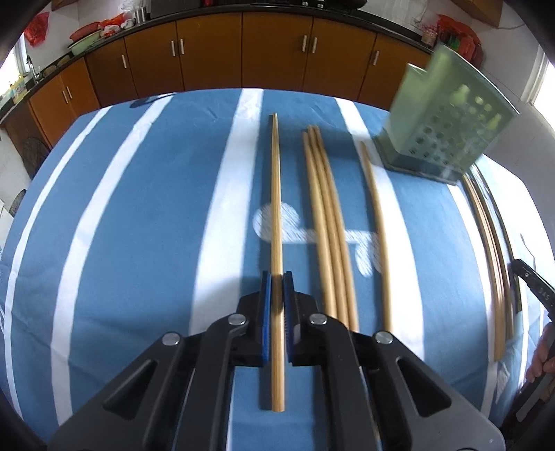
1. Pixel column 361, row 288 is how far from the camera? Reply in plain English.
That's 5.0 in.
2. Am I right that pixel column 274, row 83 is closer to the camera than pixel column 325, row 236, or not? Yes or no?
no
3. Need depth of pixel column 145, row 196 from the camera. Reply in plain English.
Its depth is about 5.9 in.
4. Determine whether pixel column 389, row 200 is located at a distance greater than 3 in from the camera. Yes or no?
yes
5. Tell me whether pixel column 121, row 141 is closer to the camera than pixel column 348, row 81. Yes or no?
yes
